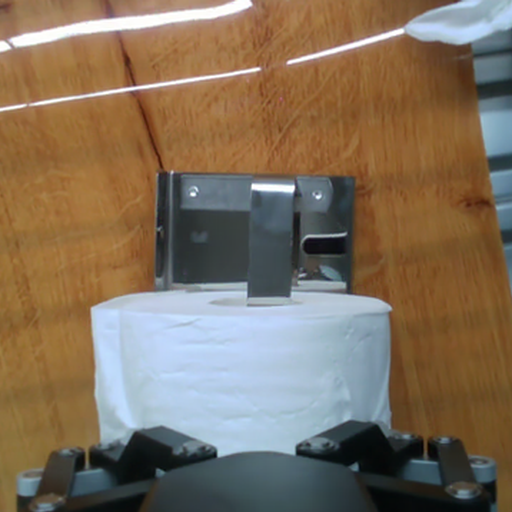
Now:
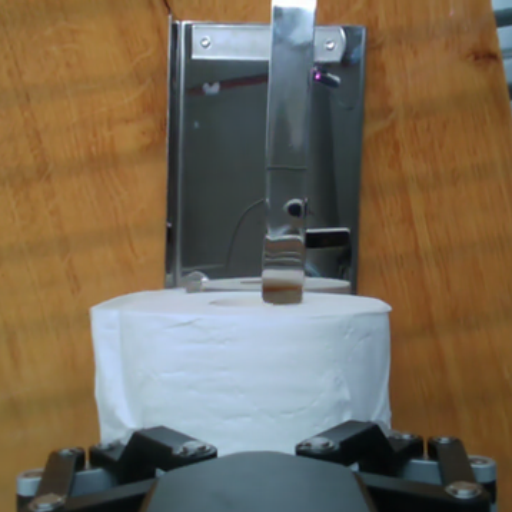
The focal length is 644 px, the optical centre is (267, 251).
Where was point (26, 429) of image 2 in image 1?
out of view
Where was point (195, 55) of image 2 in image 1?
[184, 204]
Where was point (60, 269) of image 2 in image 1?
[46, 416]
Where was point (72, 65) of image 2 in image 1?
[61, 212]
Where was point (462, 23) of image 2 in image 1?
[454, 169]
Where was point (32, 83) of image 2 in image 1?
[21, 230]
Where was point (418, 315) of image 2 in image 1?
hidden
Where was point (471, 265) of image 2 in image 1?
[462, 415]
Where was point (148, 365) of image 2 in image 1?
moved
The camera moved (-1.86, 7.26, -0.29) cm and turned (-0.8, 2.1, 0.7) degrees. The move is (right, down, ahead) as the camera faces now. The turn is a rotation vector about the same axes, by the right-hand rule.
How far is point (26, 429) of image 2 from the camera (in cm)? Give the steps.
Same point in image 1: out of view, so can't triangulate
Depth ≈ 33.5 cm
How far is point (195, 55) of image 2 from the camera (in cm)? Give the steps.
Same point in image 1: (184, 204)
Lens distortion: small
Without the rotation = (184, 204) rotated by (0.8, -2.1, -0.7) degrees = (159, 196)
Disparity in y = 196 - 55 = 141 px
Pixels from centre = 196 - 251 = -55 px
Depth = (focal length * move down - pixels from centre * move ahead) / disparity = (644 * 7.26 - (-55) * (-0.29)) / 141 = (4675.44 - 15.95) / 141 = 4659.49 / 141 = 33.0 cm
